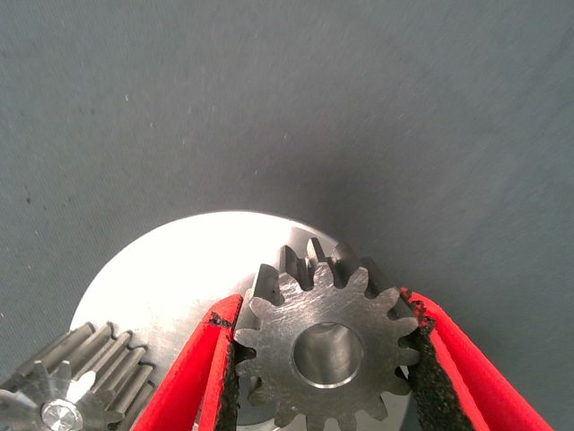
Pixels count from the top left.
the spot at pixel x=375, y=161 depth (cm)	12.7
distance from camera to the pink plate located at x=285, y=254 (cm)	Not in the image.
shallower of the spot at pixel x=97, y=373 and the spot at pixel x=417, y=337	spot at pixel x=417, y=337
